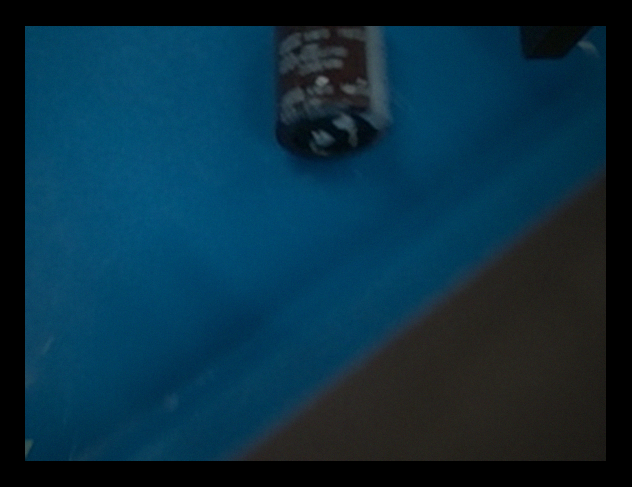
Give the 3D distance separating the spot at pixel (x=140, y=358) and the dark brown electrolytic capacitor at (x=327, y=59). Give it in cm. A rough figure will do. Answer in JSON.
{"result_cm": 9}

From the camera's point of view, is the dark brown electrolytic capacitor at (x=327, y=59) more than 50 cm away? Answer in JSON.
{"result": false}

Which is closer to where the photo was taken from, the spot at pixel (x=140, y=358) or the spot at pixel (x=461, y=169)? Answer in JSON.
{"result": "spot at pixel (x=140, y=358)"}

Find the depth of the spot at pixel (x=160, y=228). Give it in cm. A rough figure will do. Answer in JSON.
{"result_cm": 22}

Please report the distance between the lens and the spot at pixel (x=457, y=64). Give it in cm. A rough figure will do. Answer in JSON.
{"result_cm": 26}

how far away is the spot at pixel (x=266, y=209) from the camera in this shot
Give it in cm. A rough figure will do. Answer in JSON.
{"result_cm": 23}

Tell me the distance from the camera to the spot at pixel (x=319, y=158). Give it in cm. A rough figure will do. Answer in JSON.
{"result_cm": 24}

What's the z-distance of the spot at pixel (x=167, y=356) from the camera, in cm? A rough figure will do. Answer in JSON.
{"result_cm": 21}

